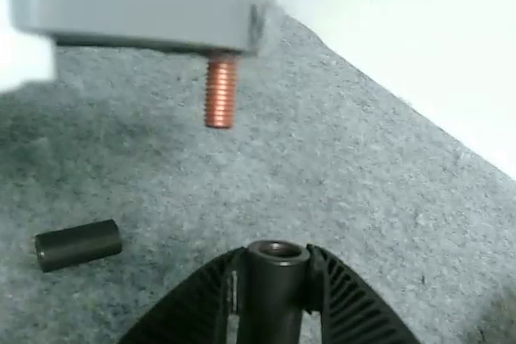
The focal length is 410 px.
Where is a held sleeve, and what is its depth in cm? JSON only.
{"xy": [270, 318], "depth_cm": 11.6}
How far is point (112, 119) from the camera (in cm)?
26.8
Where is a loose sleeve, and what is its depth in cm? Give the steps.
Pixel: (78, 245)
Edges: (74, 227), (83, 262)
Size in the image = sqrt((83 - 74)^2 + (262 - 227)^2) = 36 px
True size ≈ 1.7 cm
Distance = focal length * true size / size in the image = 410 * 1.7 / 36 = 19.4 cm
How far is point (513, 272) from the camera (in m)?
0.30
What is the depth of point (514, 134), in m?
0.40
